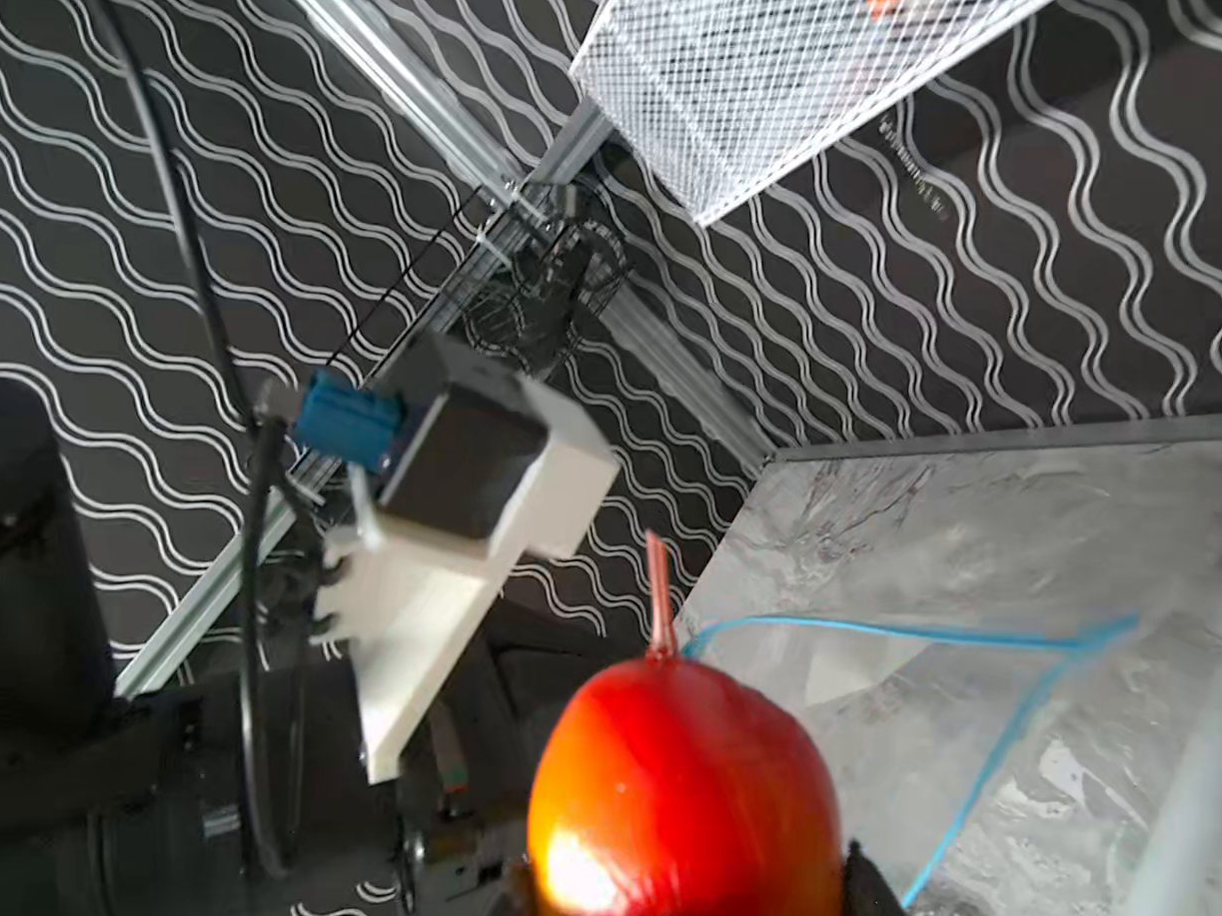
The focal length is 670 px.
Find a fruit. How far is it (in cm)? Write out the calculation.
Location: (678, 765)
Edges: (527, 837), (839, 832)
Span in the image = √((839 - 527)² + (837 - 832)²) = 312 px
Actual span ≈ 4.0 cm
Distance = focal length × actual span / span in the image = 670 × 4.0 / 312 = 8.6 cm
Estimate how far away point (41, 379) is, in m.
0.55
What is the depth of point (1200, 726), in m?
0.24
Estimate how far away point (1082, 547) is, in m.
0.45
